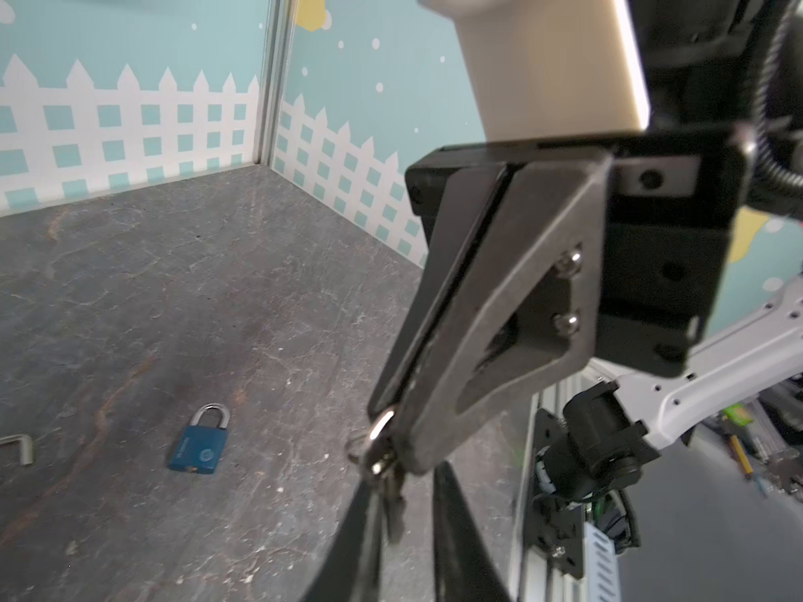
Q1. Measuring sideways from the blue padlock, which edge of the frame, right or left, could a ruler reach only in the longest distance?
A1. right

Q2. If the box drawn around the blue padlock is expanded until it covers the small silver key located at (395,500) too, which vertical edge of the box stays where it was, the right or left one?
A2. left

